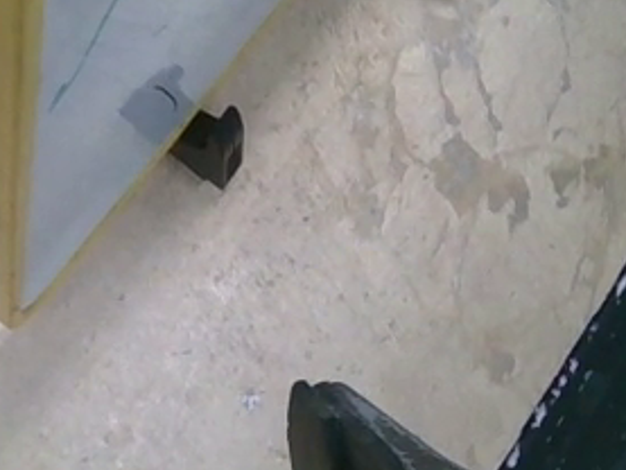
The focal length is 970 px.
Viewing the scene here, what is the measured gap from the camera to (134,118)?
216 millimetres

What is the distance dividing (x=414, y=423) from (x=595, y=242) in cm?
11.5

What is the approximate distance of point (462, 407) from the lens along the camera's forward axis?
371 millimetres

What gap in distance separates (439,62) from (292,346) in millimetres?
125

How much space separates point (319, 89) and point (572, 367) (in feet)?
0.495

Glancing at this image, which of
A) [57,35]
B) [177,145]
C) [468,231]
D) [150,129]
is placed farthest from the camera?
[468,231]

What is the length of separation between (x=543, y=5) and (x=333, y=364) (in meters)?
0.176

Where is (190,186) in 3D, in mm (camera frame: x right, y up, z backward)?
(-41, 16, -319)

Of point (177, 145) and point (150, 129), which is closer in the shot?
point (150, 129)

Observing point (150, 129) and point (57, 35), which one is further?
point (150, 129)

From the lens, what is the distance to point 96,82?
156mm

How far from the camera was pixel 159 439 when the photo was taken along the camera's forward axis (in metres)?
0.305

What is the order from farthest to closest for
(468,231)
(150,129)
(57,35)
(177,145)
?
(468,231), (177,145), (150,129), (57,35)

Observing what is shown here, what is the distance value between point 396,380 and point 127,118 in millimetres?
181

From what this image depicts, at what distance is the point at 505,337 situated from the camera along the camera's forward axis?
1.267ft

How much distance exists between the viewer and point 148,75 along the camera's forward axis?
7.79 inches

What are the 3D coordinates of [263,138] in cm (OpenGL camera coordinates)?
(-1.8, 3.3, -33.6)

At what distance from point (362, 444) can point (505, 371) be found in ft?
0.904

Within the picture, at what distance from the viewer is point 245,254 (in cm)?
32.7

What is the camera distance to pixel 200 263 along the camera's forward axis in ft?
1.043

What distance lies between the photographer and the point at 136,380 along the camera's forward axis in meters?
0.302

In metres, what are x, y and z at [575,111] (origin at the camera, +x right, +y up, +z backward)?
(0.104, 0.050, -0.417)
